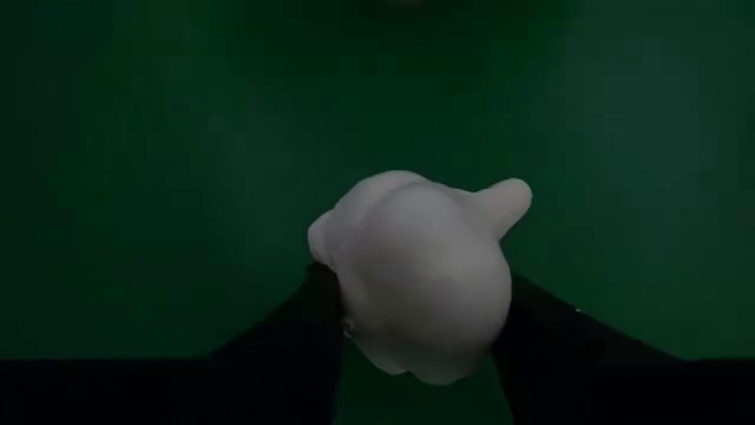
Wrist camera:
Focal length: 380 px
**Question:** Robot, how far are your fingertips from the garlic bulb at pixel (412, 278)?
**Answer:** The distance from the fingertips to the garlic bulb at pixel (412, 278) is 25 mm.

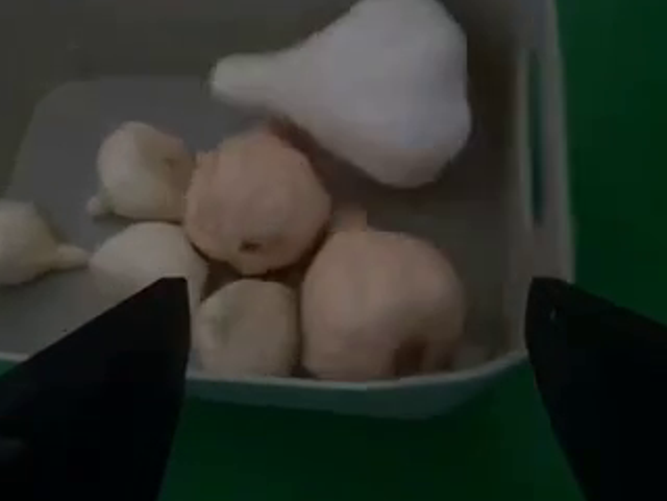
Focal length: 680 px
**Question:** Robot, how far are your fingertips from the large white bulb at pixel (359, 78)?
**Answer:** The distance from the fingertips to the large white bulb at pixel (359, 78) is 109 mm.

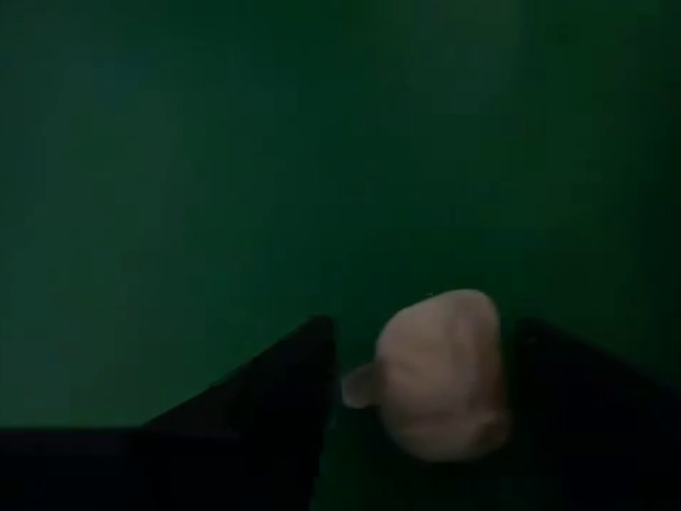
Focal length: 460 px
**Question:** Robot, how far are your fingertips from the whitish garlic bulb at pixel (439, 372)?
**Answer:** The distance from the fingertips to the whitish garlic bulb at pixel (439, 372) is 19 mm.

